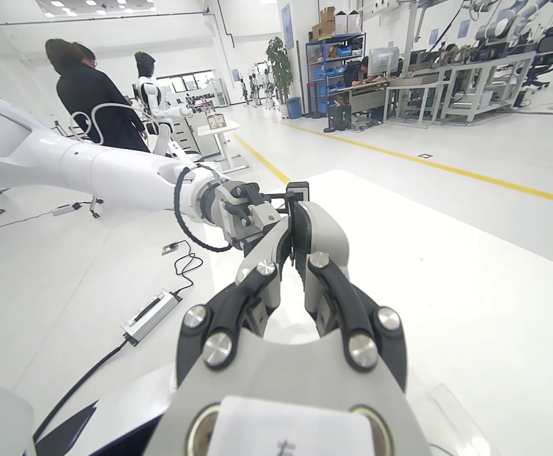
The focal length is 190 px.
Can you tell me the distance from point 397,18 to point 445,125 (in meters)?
2.66

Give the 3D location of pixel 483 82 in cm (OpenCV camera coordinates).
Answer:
(276.8, -189.7, 279.6)

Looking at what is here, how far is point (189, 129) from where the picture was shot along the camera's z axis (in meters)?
3.23

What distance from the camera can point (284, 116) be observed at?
5.24 metres

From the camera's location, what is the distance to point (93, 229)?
81.75 inches

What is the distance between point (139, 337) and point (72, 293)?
852mm

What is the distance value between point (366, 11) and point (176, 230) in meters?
6.00

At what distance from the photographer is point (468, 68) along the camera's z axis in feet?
8.93

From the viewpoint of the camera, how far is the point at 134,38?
4710 millimetres

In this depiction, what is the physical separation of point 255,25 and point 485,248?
7.26m

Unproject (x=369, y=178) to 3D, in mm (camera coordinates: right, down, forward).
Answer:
(863, -391, 2166)

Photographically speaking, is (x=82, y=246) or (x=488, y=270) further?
(x=82, y=246)

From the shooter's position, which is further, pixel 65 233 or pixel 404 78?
pixel 404 78

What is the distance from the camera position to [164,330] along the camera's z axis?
1039 mm

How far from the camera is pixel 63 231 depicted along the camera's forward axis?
2.15 meters

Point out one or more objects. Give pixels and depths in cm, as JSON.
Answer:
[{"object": "potted plant", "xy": [278, 56], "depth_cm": 448.7}]

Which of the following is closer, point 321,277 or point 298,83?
point 321,277

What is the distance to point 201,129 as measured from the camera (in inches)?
108.76
